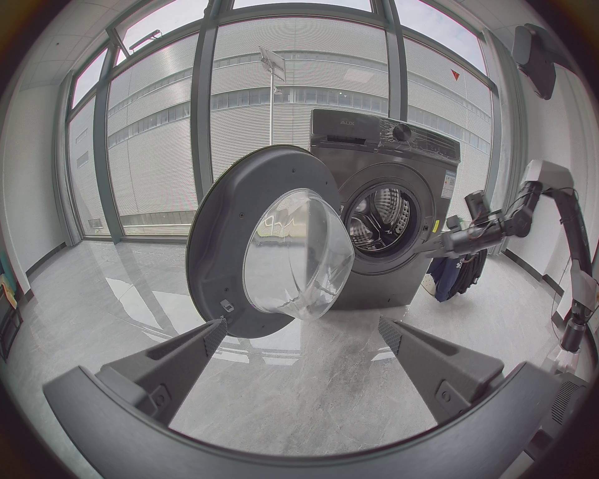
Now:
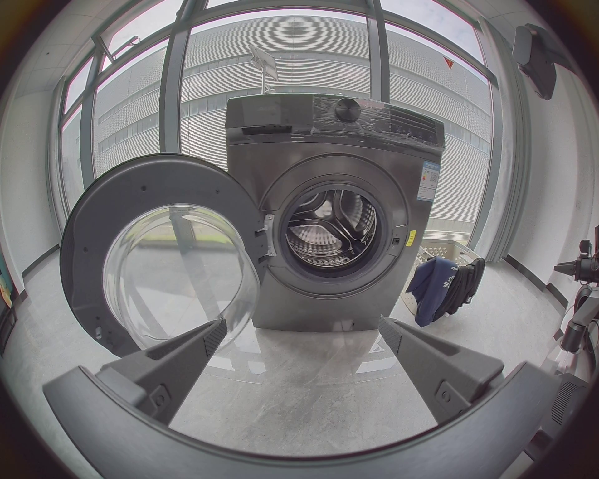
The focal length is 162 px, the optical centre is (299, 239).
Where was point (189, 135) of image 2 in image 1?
[220, 132]
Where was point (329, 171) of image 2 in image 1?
[386, 175]
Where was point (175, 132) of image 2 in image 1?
[206, 129]
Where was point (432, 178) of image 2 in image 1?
[451, 182]
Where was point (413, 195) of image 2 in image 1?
[438, 194]
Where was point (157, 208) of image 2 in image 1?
[298, 188]
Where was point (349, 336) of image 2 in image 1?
[384, 311]
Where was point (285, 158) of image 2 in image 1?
[358, 163]
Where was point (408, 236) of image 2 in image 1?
[434, 224]
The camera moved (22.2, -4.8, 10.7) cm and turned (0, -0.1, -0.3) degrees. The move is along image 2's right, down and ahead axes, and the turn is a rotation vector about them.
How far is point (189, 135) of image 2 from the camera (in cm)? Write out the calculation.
Match in image 1: (220, 132)
Lens distortion: too large to triangulate
Depth by eye ≈ 96.2 cm
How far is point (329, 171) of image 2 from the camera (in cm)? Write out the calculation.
Match in image 1: (386, 175)
Lens distortion: too large to triangulate
Depth by eye ≈ 37.8 cm
